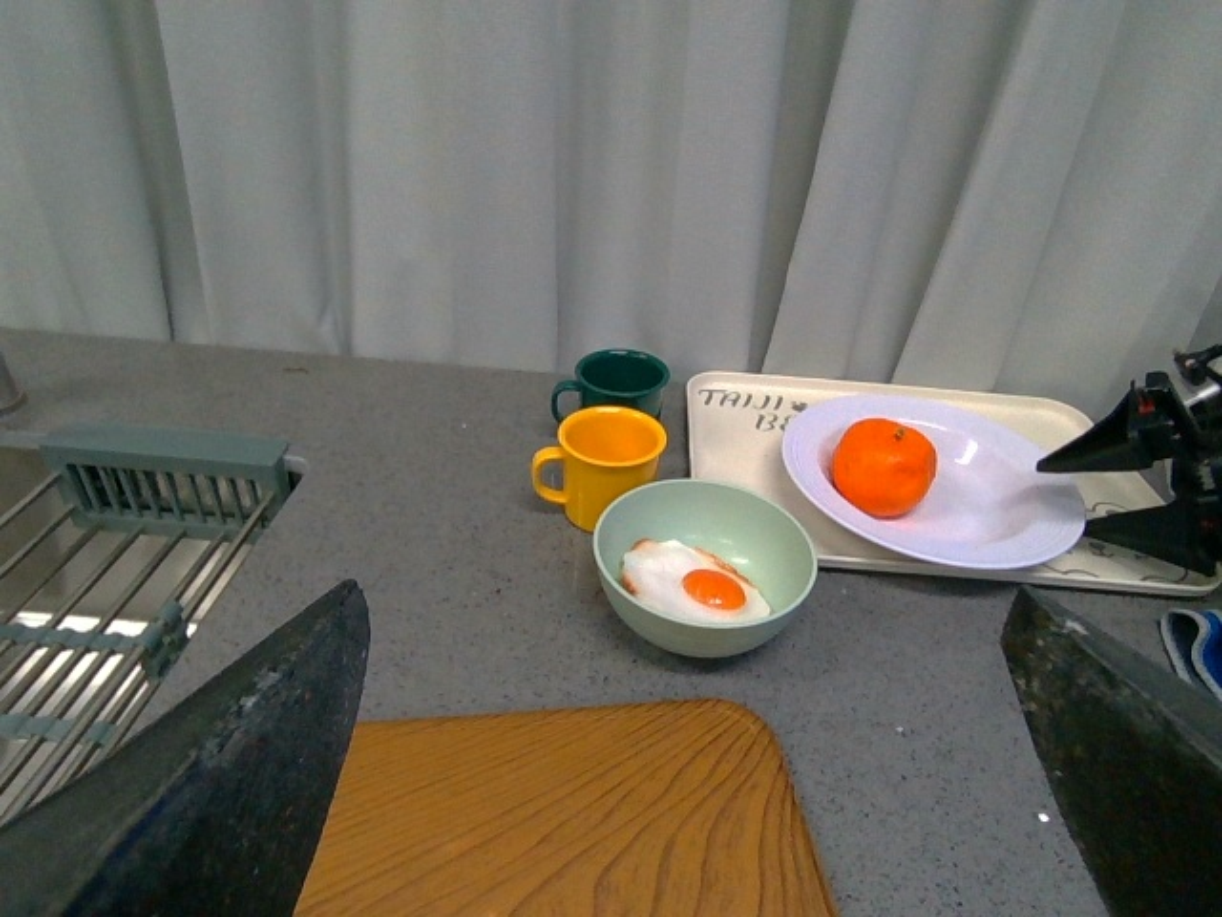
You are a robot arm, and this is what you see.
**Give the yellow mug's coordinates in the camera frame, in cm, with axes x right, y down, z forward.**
(-0.1, -1.5, 57.5)

